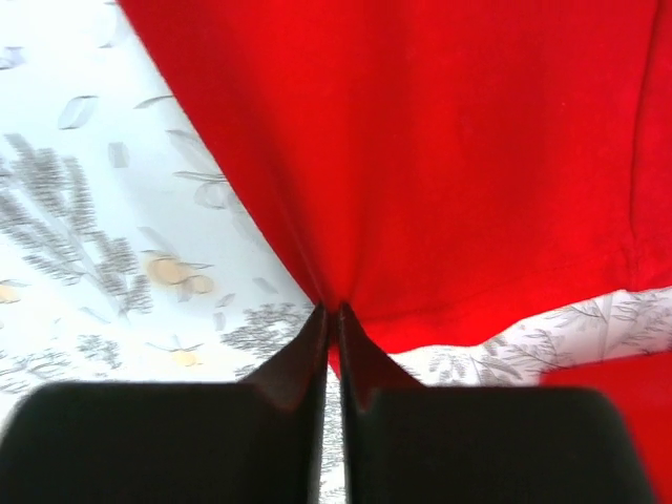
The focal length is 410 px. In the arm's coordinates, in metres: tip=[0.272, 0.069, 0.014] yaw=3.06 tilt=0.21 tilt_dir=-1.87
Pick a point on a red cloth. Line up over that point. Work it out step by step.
Red cloth: pixel (452, 167)
Where the gripper would land: (332, 302)
Error right in the picture ≈ 0.036 m
Error up in the picture ≈ 0.054 m
Picture right, in the arm's axes = (cos(yaw), sin(yaw)) = (cos(3.06), sin(3.06)) = (-0.997, 0.082)
Picture up, in the arm's axes = (-sin(yaw), cos(yaw)) = (-0.082, -0.997)
Move = error right × picture right + error up × picture up = 0.036 × (-0.997, 0.082) + 0.054 × (-0.082, -0.997) = (-0.040, -0.051) m
Target = tip + move = (0.272, 0.069) + (-0.040, -0.051) = (0.232, 0.018) m
Distance to move = √((-0.040)² + (-0.051)²) = 0.065 m
Already lined up (within 0.02 m)? 0.065 ≥ 0.02, so no
